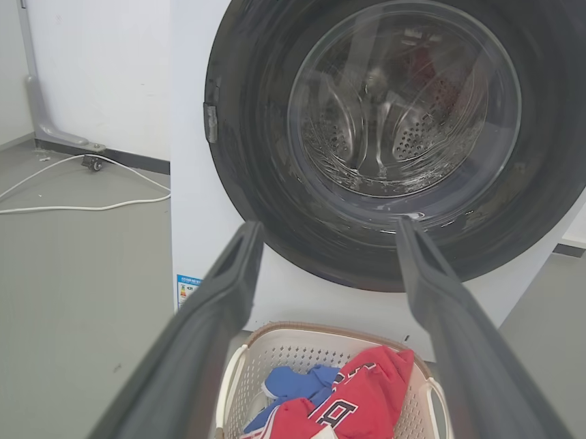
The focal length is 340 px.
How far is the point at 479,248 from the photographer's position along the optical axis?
1.477 feet

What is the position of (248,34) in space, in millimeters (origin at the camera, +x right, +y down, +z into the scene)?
(-49, -204, 368)

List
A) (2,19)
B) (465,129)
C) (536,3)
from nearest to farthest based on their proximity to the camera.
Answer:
(536,3) → (465,129) → (2,19)

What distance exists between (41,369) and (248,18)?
0.649 metres

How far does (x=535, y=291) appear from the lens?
933 millimetres

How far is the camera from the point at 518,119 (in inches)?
14.81

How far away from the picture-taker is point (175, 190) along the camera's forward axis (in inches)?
20.84

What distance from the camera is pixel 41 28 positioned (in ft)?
3.322

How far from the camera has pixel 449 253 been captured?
46.5cm

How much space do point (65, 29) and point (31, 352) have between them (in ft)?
2.877

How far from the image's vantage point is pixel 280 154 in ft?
1.511

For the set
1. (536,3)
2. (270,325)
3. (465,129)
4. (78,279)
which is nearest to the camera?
(536,3)

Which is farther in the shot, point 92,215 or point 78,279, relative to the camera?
point 92,215

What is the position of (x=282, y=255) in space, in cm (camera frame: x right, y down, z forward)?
(-1.5, 5.6, 52.1)

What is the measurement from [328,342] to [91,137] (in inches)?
41.56

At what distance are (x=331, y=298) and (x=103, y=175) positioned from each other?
909mm

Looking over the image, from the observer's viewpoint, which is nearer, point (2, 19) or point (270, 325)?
point (270, 325)

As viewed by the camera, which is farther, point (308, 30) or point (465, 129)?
point (465, 129)

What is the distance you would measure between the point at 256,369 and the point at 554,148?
21.27 inches

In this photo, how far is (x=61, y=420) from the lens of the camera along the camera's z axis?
552mm

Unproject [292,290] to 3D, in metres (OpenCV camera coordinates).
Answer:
(-0.001, 0.126, 0.604)

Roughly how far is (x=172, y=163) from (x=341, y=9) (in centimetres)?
30.6

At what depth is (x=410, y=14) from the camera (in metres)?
0.359
